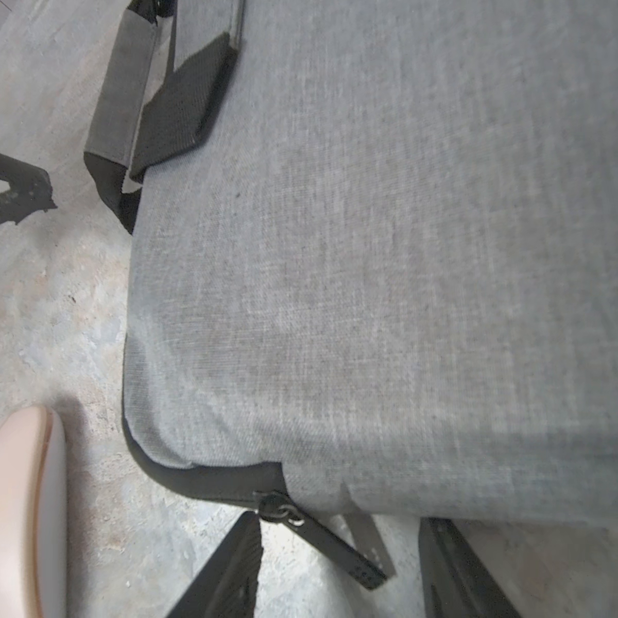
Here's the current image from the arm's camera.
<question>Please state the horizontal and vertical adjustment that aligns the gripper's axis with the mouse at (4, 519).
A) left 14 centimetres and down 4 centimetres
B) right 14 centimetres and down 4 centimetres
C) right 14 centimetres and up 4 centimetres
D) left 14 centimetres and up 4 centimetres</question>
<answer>A</answer>
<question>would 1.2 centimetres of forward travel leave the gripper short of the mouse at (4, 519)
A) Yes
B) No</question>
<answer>A</answer>
